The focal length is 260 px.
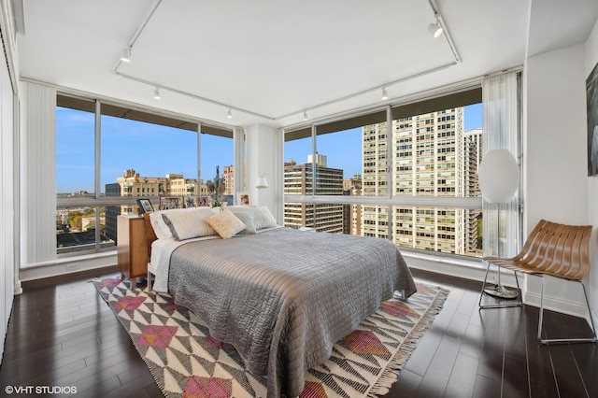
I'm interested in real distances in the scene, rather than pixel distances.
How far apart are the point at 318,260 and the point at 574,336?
2.14m

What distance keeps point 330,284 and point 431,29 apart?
2.24 metres

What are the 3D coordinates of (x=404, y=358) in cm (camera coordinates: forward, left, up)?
(183, -73, -110)

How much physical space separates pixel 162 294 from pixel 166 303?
0.91ft

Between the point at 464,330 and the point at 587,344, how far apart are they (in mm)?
829

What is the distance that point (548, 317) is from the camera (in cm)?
245

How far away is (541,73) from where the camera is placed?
2654mm

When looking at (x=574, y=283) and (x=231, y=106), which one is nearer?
(x=574, y=283)

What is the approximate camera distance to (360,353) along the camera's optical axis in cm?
187

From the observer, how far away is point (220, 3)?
6.90 ft

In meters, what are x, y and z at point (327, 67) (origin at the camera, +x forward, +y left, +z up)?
(3.21, -0.35, 1.59)

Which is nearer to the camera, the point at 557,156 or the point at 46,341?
the point at 46,341

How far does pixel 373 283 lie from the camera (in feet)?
7.25

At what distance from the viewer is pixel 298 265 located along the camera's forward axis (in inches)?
74.8

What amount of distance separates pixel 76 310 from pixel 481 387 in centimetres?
338

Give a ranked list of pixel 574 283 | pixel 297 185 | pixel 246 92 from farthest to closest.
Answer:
pixel 297 185 > pixel 246 92 > pixel 574 283

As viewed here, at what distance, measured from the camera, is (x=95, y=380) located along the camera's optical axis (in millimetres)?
1617

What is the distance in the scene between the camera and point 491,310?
101 inches

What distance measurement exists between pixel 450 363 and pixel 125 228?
11.6 feet

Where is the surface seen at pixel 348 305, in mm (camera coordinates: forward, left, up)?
(1894, -358, -766)

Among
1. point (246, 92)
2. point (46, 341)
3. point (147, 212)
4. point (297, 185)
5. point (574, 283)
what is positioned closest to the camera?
point (46, 341)

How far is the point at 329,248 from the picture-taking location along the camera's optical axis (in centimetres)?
244

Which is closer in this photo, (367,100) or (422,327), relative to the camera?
(422,327)
